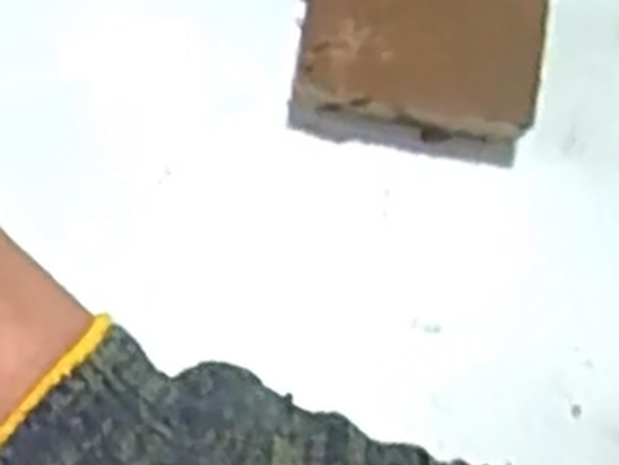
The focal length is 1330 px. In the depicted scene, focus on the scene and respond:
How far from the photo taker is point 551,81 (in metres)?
0.421

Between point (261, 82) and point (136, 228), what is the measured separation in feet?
0.196

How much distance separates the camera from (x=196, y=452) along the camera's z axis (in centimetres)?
32.5

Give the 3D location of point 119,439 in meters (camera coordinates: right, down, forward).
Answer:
(-0.047, 0.051, 0.328)

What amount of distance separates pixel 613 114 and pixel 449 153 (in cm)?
5.3

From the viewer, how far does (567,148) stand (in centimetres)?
42.1

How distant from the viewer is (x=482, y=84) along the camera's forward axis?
1.311 feet

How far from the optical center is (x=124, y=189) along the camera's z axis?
1.342 feet

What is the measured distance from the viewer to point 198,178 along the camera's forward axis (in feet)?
1.347

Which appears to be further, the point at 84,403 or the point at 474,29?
the point at 474,29

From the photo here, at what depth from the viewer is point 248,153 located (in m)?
0.414

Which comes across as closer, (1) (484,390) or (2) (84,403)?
(2) (84,403)

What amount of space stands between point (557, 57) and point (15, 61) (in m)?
0.168

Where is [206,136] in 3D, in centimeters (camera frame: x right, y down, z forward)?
(-3.2, -3.0, 41.4)

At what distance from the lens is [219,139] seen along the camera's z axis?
414 millimetres

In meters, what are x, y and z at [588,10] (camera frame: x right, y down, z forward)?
(0.086, -0.069, 0.431)

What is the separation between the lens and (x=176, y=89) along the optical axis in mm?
417

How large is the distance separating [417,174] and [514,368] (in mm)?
66

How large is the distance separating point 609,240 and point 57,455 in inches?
7.30

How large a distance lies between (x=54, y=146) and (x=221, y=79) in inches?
2.21
